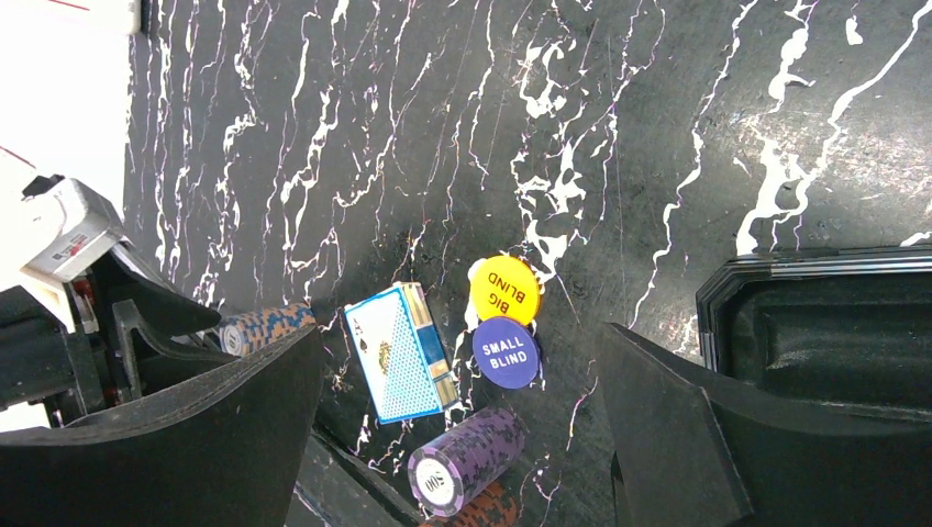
Operator: Which direction, left or right, aligns the end effector with the yellow round button at column 506, row 290? Use a full sentence.
Robot: Horizontally, the yellow round button at column 506, row 290 is offset from the gripper to the right.
Operator: If the gripper moves 8 in in the direction it points, is it still short of the yellow round button at column 506, row 290, or not? Reply YES or NO.
Robot: NO
